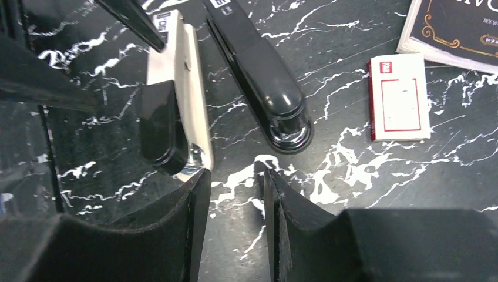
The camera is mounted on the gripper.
For the fingers to line up with the book at column 450, row 29, the hand should shift 16.3 cm to the right.
To reach the white-and-red box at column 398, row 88, the hand has to go right.
Only counting the approach direction, the white-and-red box is forward of the fingertip plane by 7.7 cm.
